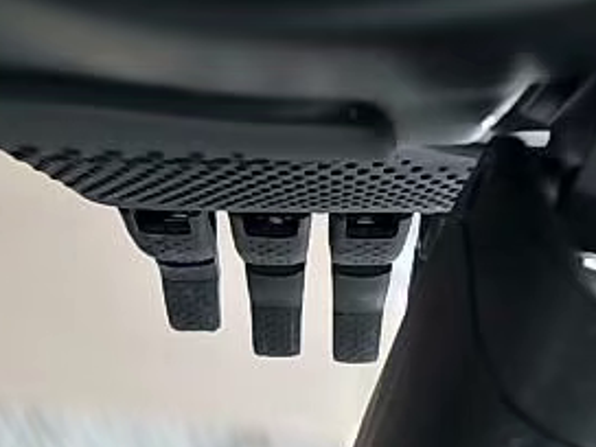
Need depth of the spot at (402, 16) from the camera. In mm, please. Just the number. 52
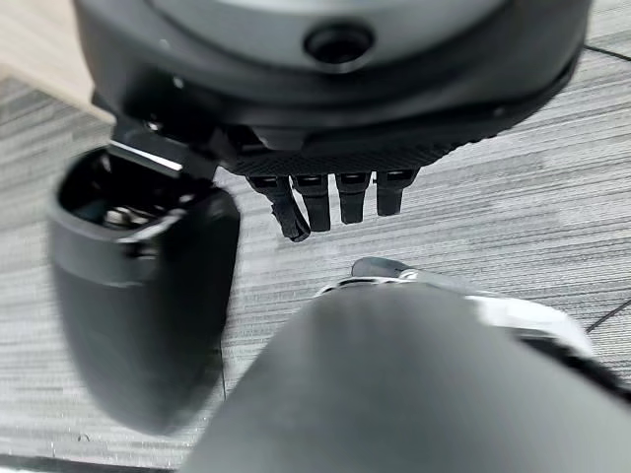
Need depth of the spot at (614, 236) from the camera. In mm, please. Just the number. 505
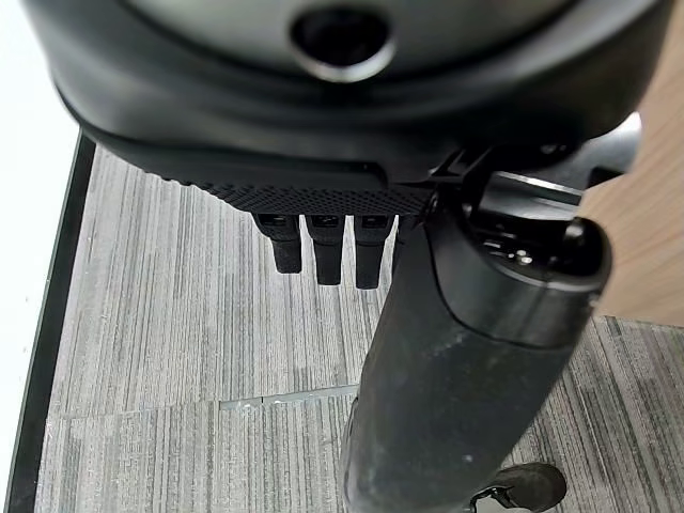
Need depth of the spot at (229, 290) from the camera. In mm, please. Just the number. 657
